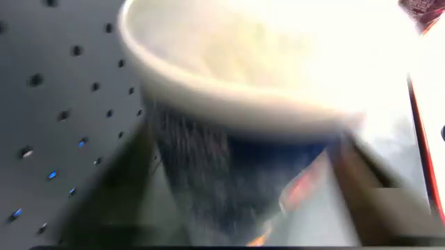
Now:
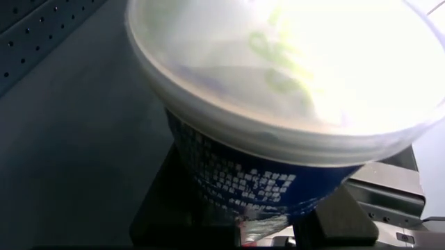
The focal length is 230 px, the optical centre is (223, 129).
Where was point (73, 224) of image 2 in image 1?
out of view
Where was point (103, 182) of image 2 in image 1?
out of view
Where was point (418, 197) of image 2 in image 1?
out of view
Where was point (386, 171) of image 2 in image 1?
out of view
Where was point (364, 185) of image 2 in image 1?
out of view
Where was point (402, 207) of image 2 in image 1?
out of view
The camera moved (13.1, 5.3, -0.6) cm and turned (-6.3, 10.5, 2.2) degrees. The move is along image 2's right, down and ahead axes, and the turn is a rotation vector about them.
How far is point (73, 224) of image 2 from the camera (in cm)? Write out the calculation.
Same point in image 1: out of view, so can't triangulate
Depth: about 19.7 cm
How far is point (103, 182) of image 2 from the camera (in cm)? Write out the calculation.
Same point in image 1: out of view, so can't triangulate
Depth: about 21.9 cm
